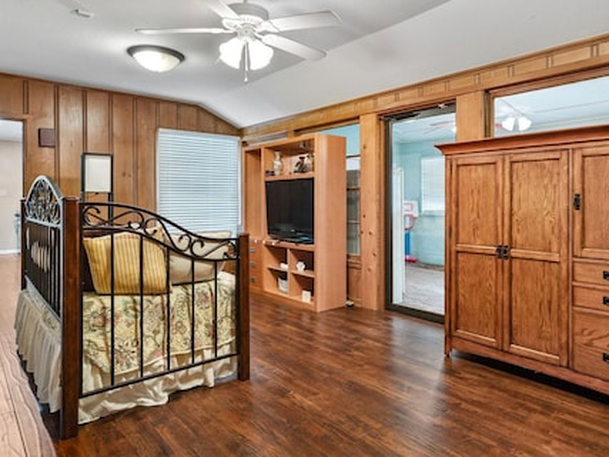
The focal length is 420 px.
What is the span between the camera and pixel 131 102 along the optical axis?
5.95m

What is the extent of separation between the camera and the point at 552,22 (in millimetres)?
2846

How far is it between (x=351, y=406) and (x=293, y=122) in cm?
409

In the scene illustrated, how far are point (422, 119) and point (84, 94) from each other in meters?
4.33

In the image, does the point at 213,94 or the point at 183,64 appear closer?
the point at 183,64

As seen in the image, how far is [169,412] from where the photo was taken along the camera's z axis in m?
2.54

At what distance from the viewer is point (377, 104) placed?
4562 millimetres

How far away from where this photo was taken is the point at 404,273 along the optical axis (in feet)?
16.0

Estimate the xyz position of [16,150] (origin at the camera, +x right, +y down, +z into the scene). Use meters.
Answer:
(-6.46, -1.78, 9.86)

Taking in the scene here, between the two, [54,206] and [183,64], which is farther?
[183,64]

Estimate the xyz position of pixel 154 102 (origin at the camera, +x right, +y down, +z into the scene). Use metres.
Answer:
(-2.14, -1.83, 6.12)

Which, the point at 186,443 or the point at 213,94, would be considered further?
the point at 213,94

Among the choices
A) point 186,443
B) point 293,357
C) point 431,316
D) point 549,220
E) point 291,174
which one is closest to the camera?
point 186,443

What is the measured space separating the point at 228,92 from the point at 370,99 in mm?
2187

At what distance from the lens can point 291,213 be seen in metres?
5.13

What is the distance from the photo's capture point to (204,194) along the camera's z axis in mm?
6662

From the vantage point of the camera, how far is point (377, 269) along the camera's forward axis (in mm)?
4652

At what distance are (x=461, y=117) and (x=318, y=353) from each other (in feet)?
7.95

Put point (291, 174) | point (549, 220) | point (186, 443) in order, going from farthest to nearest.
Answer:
point (291, 174)
point (549, 220)
point (186, 443)

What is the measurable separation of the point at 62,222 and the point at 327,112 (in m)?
3.64

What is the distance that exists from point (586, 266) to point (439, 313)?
1.91m

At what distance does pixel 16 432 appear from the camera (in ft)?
7.76

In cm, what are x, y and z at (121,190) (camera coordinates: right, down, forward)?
(-249, -54, 595)
